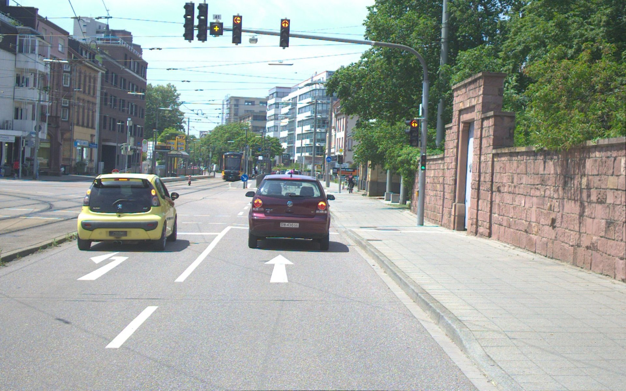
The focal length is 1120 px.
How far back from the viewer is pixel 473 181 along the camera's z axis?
29931 millimetres

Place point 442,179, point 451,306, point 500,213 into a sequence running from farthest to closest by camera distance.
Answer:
point 442,179 → point 500,213 → point 451,306

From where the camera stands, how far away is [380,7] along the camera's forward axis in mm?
46574

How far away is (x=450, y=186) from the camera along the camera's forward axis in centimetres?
3390

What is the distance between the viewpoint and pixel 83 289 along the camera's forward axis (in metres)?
14.2

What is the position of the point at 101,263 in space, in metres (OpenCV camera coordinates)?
(-3.37, 1.15, 18.02)

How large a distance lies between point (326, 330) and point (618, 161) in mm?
6877

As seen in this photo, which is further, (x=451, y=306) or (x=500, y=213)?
(x=500, y=213)

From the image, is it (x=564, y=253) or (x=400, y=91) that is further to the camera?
(x=400, y=91)

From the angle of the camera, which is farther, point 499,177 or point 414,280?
point 499,177

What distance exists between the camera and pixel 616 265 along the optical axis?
621 inches

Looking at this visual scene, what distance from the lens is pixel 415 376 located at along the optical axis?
8477mm

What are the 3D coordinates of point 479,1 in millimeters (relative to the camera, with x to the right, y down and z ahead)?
(6743, -7542, 44671)

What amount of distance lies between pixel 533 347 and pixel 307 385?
8.00 ft

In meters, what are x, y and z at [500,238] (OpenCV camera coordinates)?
(4.18, 1.04, 24.69)

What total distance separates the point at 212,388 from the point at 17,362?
186 cm

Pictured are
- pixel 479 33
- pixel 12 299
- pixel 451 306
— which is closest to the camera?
pixel 451 306

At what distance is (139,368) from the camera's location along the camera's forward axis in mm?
8658

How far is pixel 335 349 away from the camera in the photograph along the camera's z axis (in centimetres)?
971

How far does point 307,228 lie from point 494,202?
19.3 ft

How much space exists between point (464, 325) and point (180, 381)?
3372 mm

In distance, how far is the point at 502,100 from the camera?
86.2 feet

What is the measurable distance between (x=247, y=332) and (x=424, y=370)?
2.44 metres
